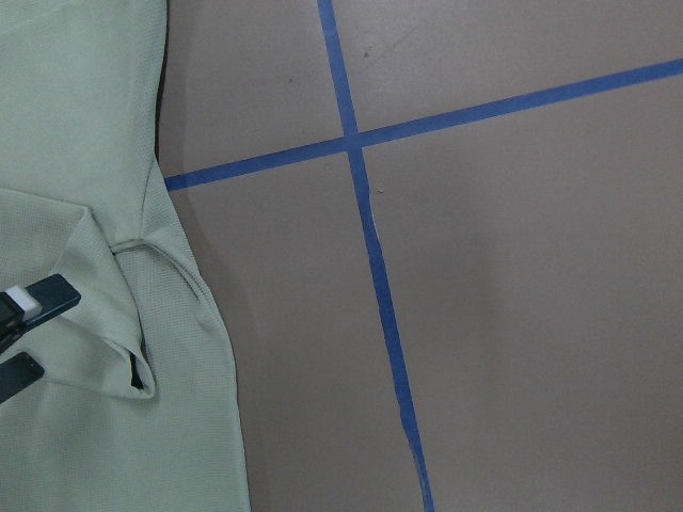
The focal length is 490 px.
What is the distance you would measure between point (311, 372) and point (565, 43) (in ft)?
0.91

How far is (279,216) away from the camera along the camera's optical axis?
34.0 cm

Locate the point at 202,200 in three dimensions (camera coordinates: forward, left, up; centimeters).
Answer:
(34.5, 9.8, 3.8)

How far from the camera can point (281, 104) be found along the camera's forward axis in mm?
344

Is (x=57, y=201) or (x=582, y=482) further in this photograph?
(x=57, y=201)

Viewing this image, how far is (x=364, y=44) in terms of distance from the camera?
34.1cm

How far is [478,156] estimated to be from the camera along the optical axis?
12.98 inches

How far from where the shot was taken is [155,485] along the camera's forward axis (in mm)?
335

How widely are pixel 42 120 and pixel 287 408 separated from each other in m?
0.27

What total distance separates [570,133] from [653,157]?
5.5 centimetres

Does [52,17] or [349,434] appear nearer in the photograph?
[349,434]

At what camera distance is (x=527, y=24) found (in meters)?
0.33

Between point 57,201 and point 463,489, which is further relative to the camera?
point 57,201

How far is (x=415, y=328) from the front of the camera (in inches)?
12.88

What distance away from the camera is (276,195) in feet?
1.12

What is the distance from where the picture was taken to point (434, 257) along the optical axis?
32.9 centimetres

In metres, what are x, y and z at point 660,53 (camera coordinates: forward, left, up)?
(0.323, -0.208, 0.132)

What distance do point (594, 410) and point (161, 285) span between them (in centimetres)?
29.7

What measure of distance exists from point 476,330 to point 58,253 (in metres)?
0.29

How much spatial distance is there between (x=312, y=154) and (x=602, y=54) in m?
0.20

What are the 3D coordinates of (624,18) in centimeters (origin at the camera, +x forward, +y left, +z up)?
(32.6, -18.7, 15.7)
